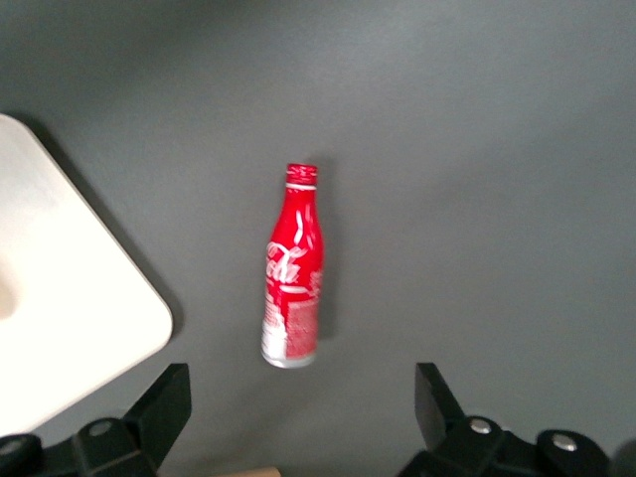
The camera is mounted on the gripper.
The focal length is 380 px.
Let me know the depth of the tray at (89,328). Answer in a sentence.
The tray at (89,328) sits about 386 mm away.
Is the bottle at (294,282) nearer to the point the photo was taken from than point (560,439)?
No.
Depth of point (33,449) from the viewer? Tell me briefly.
Depth: 97 mm.
